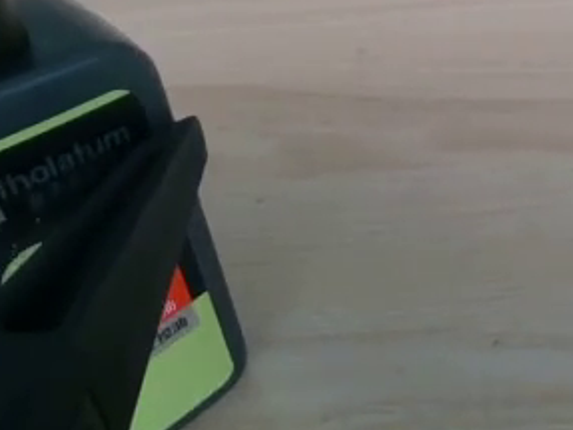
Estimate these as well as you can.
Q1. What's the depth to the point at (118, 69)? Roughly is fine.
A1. around 12 cm

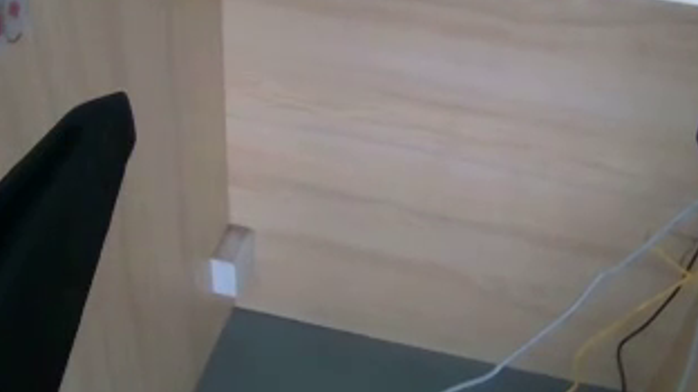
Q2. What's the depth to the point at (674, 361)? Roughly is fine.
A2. around 110 cm

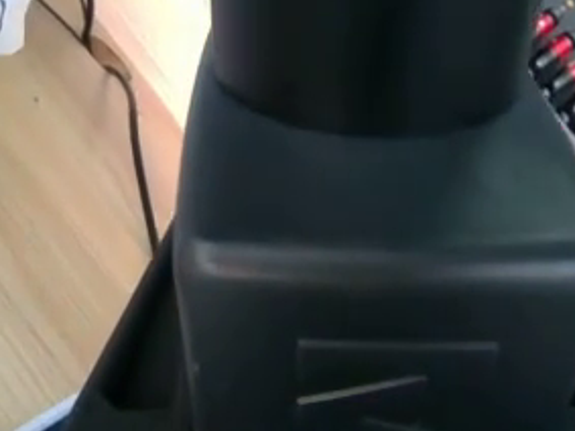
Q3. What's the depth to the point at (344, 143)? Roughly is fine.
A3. around 6 cm

